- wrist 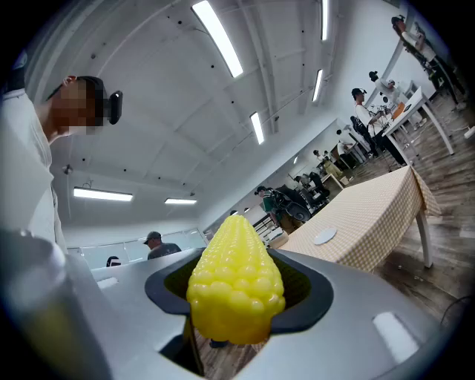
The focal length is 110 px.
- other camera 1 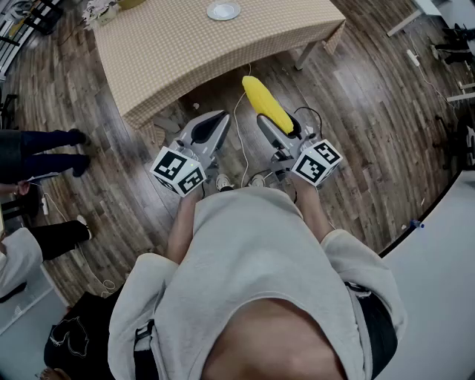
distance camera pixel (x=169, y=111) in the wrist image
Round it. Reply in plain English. I'd estimate 1.8 m.
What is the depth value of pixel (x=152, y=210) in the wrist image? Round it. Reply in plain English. Maybe 3.4 m.
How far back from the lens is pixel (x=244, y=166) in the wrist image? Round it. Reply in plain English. It's 4.6 m away.
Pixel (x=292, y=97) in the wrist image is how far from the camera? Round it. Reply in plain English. 3.0 m.
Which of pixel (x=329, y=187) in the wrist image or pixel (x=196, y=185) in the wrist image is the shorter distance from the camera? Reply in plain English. Pixel (x=329, y=187) in the wrist image, I think.
